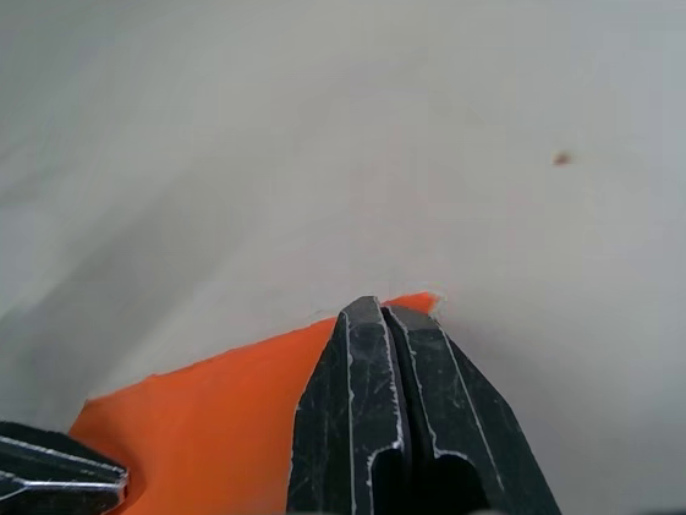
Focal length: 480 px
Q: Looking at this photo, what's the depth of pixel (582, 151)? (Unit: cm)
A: Approximately 11.1 cm.
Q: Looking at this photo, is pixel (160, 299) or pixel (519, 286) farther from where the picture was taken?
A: I think pixel (160, 299).
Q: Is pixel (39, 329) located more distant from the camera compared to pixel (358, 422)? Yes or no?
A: Yes.
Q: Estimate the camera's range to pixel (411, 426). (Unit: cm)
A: Roughly 6.3 cm from the viewpoint.
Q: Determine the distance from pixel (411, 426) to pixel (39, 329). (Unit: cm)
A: They're about 15.7 cm apart.
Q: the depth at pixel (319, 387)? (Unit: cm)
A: Pixel (319, 387) sits about 7.1 cm away.
